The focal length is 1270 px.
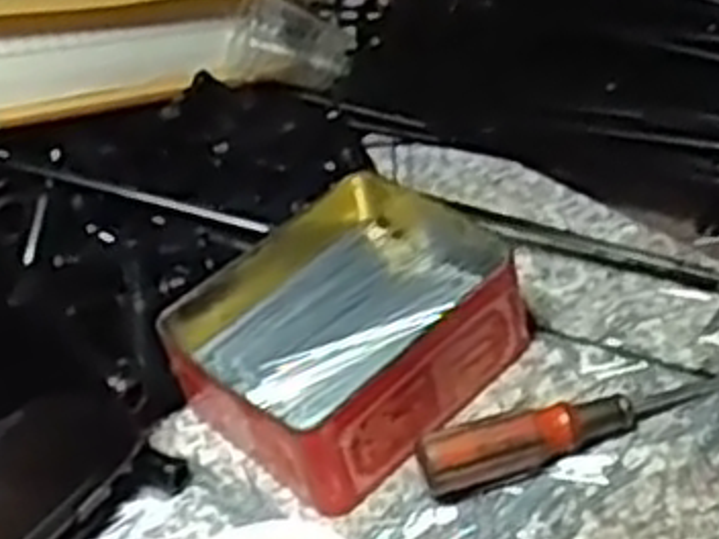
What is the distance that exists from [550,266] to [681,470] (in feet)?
0.41

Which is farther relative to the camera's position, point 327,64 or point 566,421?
point 327,64

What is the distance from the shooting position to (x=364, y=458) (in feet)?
1.59

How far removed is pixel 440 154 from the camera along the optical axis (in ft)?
2.11

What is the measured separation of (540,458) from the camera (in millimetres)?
472

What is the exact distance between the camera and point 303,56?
69.9cm

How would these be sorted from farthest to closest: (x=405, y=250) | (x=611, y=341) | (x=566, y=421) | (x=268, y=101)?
1. (x=268, y=101)
2. (x=405, y=250)
3. (x=611, y=341)
4. (x=566, y=421)

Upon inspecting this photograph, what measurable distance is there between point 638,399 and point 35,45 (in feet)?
1.11

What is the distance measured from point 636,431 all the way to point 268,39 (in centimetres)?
32.3

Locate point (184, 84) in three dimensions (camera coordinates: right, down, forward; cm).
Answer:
(-9.2, -9.8, 67.1)

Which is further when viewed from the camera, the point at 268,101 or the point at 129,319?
the point at 268,101

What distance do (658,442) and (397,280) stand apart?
0.470 ft

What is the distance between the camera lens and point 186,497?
1.686 feet

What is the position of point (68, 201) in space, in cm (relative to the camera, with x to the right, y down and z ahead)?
(-13.2, -3.2, 58.6)

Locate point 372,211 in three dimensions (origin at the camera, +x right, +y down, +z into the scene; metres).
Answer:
(0.006, -0.027, 0.576)

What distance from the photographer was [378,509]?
0.49m

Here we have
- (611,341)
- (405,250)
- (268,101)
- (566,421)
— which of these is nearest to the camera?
(566,421)

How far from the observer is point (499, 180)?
622mm

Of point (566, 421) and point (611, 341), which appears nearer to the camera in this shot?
point (566, 421)

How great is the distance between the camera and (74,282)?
0.55m

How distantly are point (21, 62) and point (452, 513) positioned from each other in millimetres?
311

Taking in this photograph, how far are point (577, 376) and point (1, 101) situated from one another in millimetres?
303

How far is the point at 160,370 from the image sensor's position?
0.54 m
